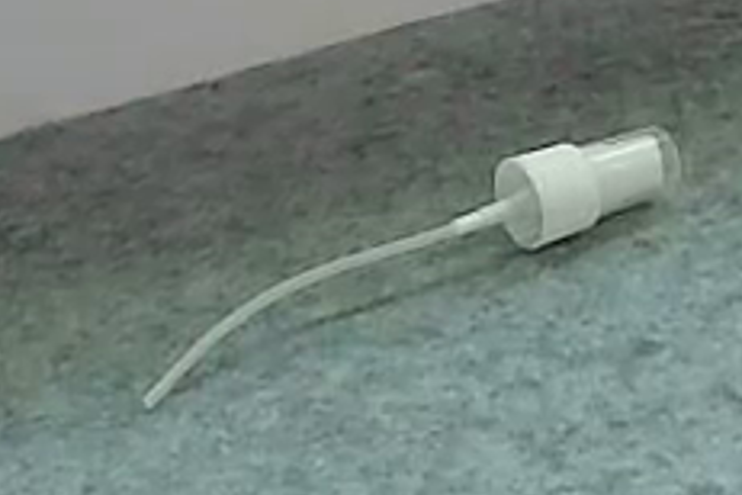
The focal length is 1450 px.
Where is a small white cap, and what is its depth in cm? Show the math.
Pixel: (560, 188)
Edges: (505, 208), (676, 151)
Span in pixels = √((676 - 505)² + (208 - 151)²) = 180 px
True span ≈ 4.6 cm
Distance from the camera = focal length · true span / span in pixels = 1450 · 4.6 / 180 = 37.1 cm
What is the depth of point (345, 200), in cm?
39.5
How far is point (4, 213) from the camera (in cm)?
42.7
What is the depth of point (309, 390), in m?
0.334
